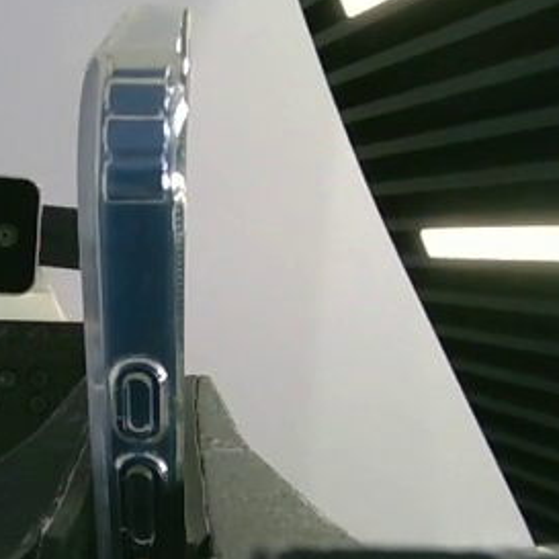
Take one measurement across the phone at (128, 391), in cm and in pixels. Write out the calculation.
Actual size ~ 1.0 cm
Opposite edges: (89, 391), (183, 391)
Apparent size = 183 - 89 = 94 px
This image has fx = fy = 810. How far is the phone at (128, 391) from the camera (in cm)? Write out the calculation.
Depth = focal length * actual size / apparent size = 810 * 1.0 / 94 = 8.6 cm
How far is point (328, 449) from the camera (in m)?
0.92
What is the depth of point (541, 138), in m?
2.36
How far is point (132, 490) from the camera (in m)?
0.09
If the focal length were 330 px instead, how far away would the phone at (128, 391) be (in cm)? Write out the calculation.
Depth = focal length * actual size / apparent size = 330 * 1.0 / 94 = 3.5 cm
